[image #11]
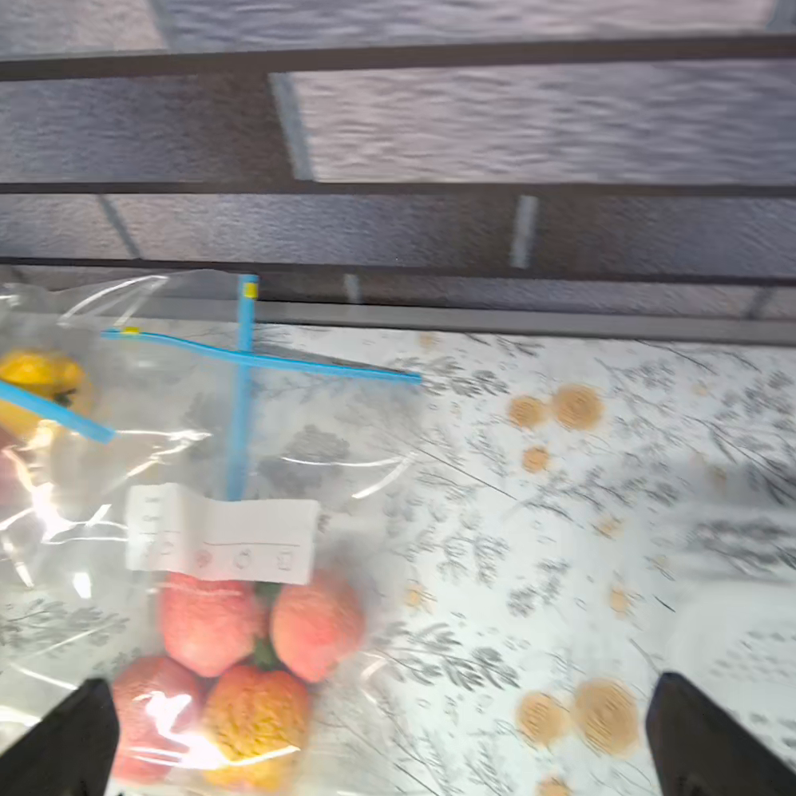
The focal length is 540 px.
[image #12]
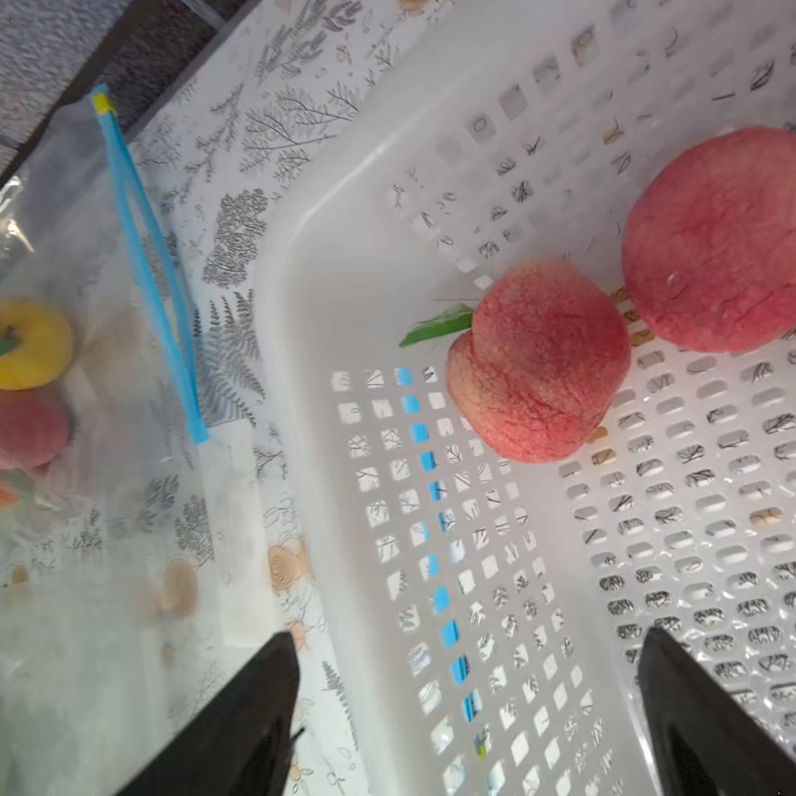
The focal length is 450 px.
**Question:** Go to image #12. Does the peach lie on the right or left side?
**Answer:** right

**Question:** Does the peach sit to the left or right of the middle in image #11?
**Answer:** left

